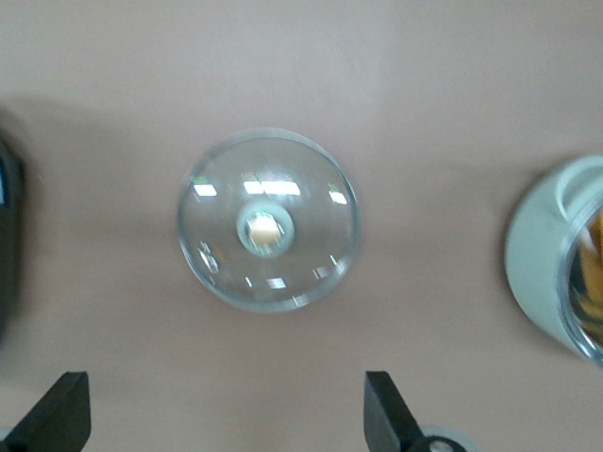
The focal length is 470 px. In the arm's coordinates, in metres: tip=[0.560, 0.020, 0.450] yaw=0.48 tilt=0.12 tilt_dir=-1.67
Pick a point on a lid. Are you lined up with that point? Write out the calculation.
Lid: at (269, 209)
Going straight down, the gripper lands at: (272, 188)
Gap right in the picture: about -0.003 m
Gap up in the picture: about -0.022 m
Picture right, in the arm's axes = (cos(yaw), sin(yaw)) = (cos(0.48), sin(0.48)) = (0.887, 0.462)
Picture up, in the arm's axes = (-sin(yaw), cos(yaw)) = (-0.462, 0.887)
Move = gap right * picture right + gap up * picture up = -0.003 * (0.887, 0.462) + (-0.022) * (-0.462, 0.887) = (0.008, -0.021) m
Target = tip + move = (0.560, 0.020) + (0.008, -0.021) = (0.568, -0.001) m
Distance to move = sqrt(0.008^2 + (-0.021)^2) = 0.022 m
Lined up (within 0.02 m)? 0.022 >= 0.02, so no
